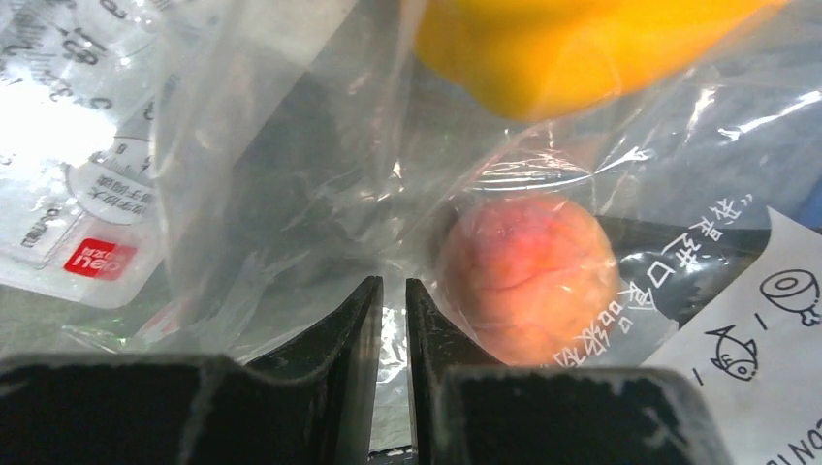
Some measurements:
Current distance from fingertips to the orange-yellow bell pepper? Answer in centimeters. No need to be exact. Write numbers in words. nine centimetres
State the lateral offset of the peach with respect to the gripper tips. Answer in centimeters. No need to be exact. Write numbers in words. right five centimetres
